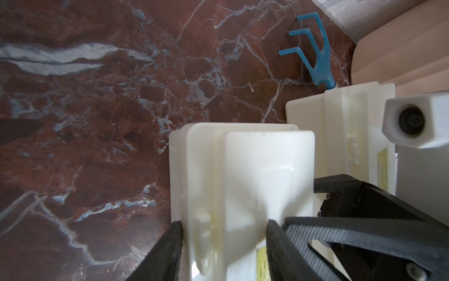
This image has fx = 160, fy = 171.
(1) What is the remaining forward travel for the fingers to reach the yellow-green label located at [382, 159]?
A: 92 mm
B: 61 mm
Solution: A
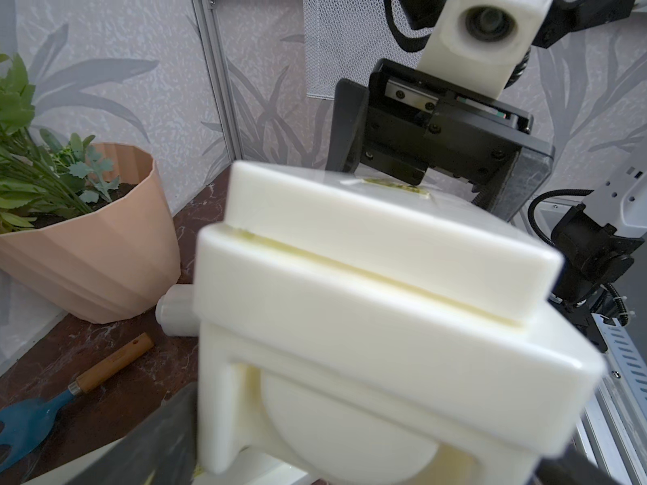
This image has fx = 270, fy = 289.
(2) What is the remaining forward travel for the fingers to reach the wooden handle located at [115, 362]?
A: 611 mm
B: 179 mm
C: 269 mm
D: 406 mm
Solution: B
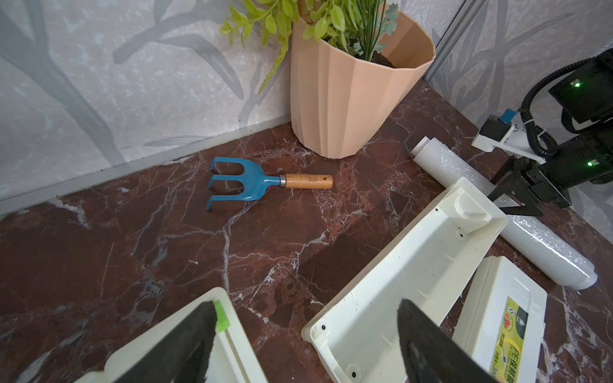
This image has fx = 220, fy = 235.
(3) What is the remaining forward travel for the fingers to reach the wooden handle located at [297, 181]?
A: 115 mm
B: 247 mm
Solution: B
